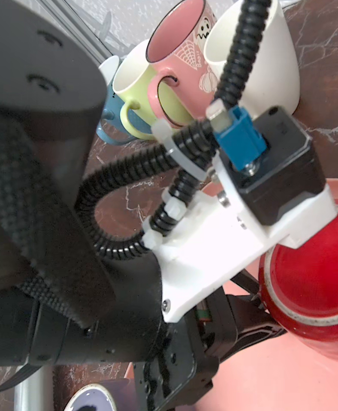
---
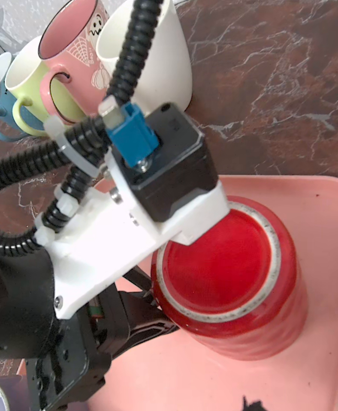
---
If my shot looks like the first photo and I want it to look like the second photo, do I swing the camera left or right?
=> right
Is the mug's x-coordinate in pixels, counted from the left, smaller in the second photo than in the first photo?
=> yes
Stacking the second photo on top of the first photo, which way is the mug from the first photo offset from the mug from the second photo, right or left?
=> right
